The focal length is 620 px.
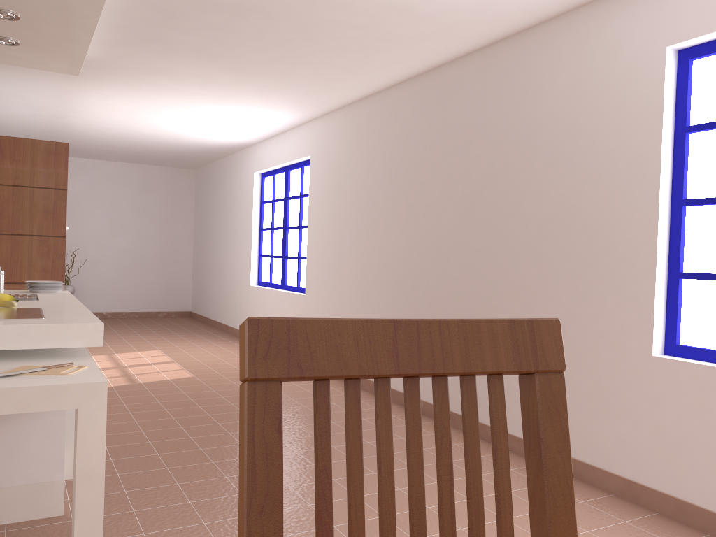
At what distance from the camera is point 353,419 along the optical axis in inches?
22.9

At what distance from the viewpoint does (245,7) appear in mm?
3483

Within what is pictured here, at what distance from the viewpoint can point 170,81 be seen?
16.6ft

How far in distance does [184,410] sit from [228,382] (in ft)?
3.28

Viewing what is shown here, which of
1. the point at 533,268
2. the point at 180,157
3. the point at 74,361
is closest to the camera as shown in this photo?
the point at 74,361

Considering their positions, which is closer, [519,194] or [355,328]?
[355,328]

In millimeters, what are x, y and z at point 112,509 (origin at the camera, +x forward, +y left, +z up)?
(2655, 1053, -1032)

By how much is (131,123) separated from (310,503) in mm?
5328

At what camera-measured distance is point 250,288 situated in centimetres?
787

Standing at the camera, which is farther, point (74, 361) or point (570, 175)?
point (570, 175)

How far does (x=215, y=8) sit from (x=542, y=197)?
2.14m

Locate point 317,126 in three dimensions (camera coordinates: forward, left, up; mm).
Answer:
(6223, 411, 1428)

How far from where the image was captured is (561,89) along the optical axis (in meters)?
3.41

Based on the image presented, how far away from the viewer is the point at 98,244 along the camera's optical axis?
978 cm

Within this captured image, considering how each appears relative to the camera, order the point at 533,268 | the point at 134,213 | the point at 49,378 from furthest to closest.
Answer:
the point at 134,213 > the point at 533,268 > the point at 49,378

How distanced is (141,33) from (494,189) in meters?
2.46

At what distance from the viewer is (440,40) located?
3.90 meters

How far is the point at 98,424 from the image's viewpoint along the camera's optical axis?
2189 millimetres

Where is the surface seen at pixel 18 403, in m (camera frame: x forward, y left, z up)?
(2.07, 1.13, -0.45)

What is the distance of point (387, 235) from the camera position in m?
4.98

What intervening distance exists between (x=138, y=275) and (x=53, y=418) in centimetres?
790

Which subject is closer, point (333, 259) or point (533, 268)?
point (533, 268)

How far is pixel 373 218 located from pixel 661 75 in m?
2.68
